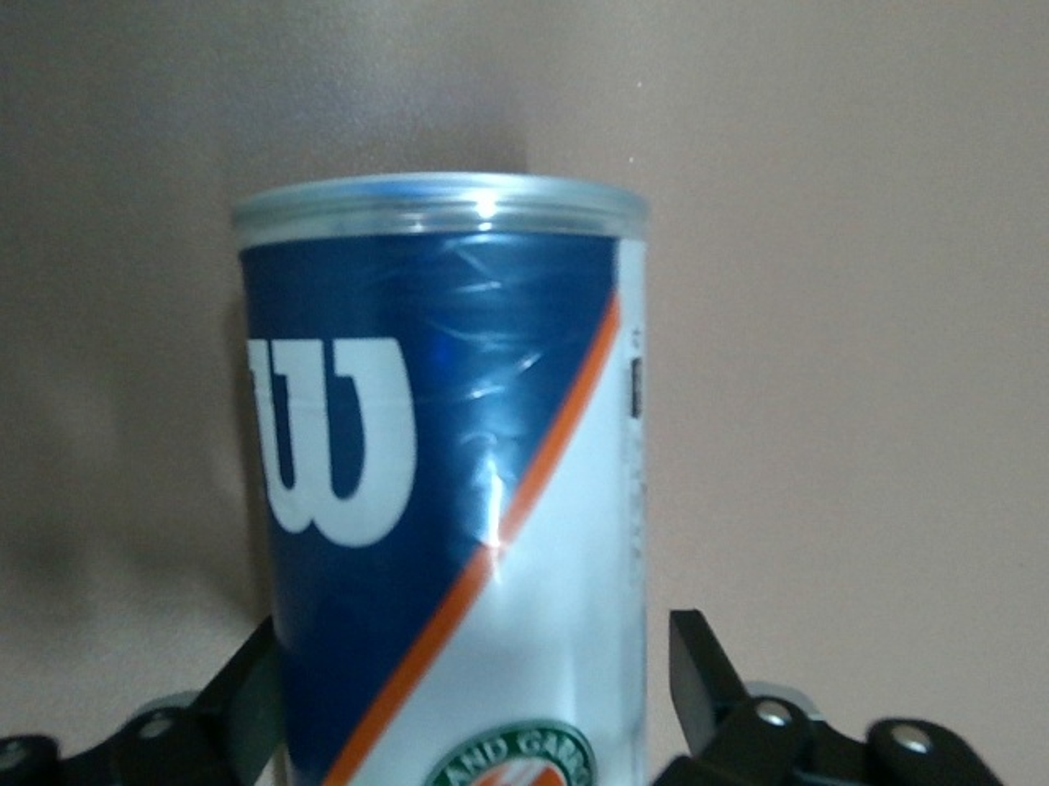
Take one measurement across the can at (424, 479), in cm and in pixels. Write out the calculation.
Real size ≈ 7.3 cm
Edges: (266, 479), (643, 479)
Size in the image = 643 − 266 = 377 px
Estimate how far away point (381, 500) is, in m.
0.103
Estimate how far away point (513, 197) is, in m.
0.101
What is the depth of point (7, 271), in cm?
13.9
